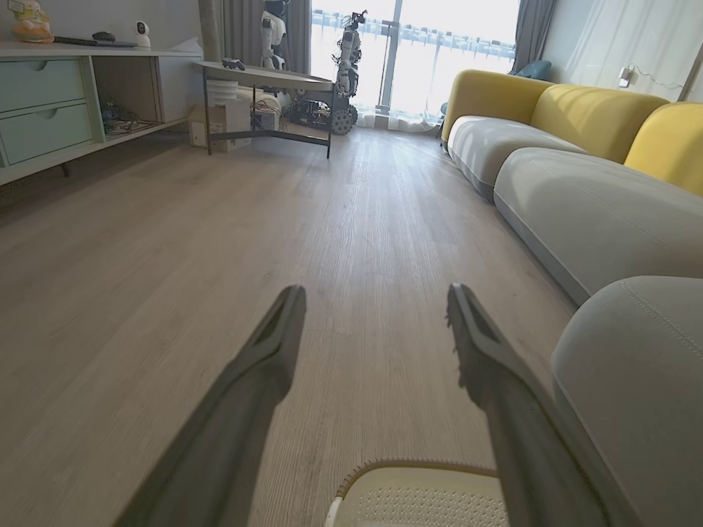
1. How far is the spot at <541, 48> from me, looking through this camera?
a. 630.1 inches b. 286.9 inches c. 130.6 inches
c
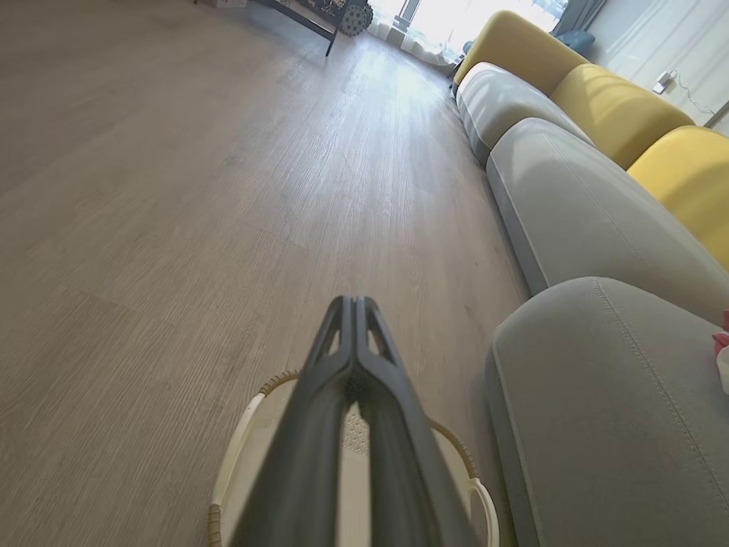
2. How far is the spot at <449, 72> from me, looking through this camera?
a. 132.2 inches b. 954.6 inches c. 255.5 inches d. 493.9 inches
a
